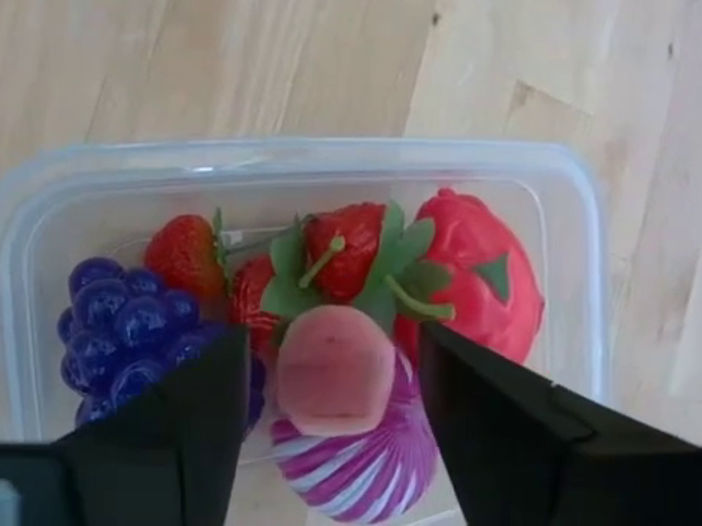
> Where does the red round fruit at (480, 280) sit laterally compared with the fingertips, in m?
Looks like 0.046 m right.
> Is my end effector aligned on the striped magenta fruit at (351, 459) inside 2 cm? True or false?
false
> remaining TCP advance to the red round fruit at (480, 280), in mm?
Approx. 33 mm.
